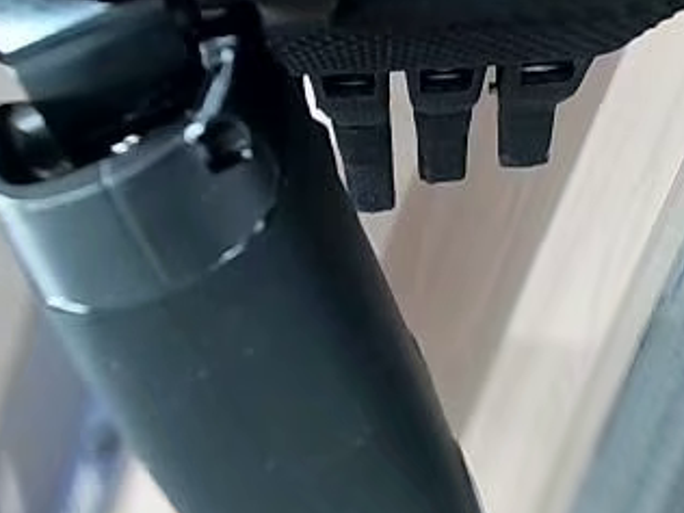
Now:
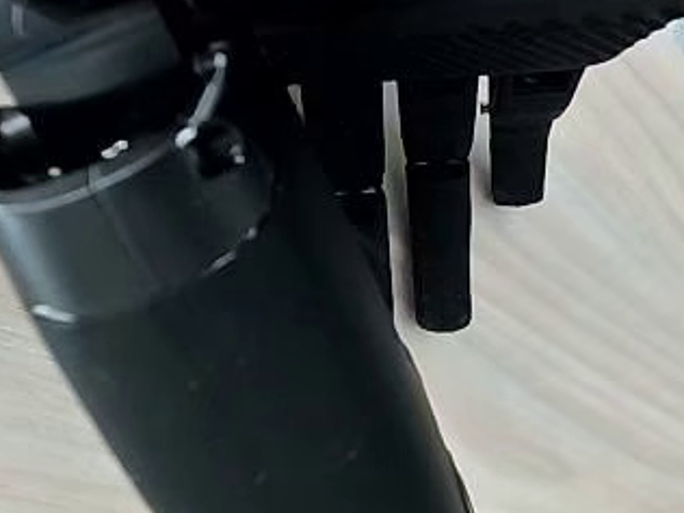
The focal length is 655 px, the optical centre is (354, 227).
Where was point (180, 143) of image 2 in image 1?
moved
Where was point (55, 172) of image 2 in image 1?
on the gripper
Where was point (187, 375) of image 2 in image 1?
on the gripper
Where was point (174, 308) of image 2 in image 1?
on the gripper
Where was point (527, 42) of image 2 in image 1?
on the gripper
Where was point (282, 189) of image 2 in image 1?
on the gripper
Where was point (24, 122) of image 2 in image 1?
on the gripper
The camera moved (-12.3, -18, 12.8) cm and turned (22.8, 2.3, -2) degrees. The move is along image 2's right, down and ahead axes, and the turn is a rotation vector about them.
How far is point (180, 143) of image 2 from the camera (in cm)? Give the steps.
In image 1: it moved, so can't triangulate
Depth: about 5.8 cm
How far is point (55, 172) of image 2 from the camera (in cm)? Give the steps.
In image 1: it moves with the camera, so can't triangulate
Depth: about 6.2 cm
